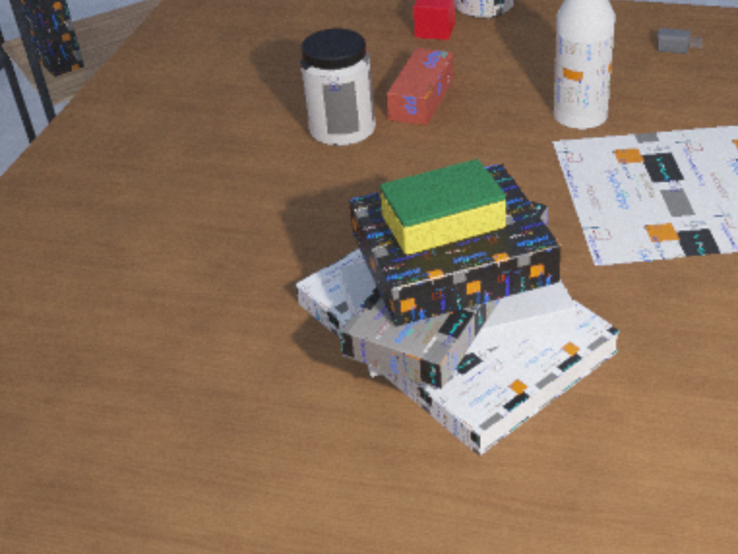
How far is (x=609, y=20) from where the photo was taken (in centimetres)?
105.9

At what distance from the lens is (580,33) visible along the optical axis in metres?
1.061

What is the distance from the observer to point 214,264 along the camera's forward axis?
3.306 feet

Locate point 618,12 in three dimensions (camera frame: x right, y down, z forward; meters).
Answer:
(0.328, -0.348, 1.335)

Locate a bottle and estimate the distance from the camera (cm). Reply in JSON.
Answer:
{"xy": [584, 51], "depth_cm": 107.3}

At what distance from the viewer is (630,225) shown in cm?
100.2

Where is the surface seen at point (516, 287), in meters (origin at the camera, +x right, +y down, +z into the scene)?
(0.117, 0.009, 0.822)

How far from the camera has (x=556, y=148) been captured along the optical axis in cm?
111.0

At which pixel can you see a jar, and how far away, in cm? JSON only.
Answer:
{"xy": [338, 86], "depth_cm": 108.6}

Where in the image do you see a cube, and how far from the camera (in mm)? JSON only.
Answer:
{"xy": [434, 14], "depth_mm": 1288}

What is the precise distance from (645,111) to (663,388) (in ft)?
1.392

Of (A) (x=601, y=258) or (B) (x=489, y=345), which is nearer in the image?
(B) (x=489, y=345)

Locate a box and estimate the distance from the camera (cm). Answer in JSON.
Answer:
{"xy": [458, 262], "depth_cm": 80.2}

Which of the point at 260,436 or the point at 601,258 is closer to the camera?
the point at 260,436

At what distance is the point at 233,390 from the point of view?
0.882 metres

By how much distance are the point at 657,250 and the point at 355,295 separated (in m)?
0.300

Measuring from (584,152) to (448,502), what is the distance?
0.474 metres

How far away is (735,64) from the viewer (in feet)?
3.988

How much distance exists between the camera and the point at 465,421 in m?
0.803

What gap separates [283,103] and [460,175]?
0.441 meters
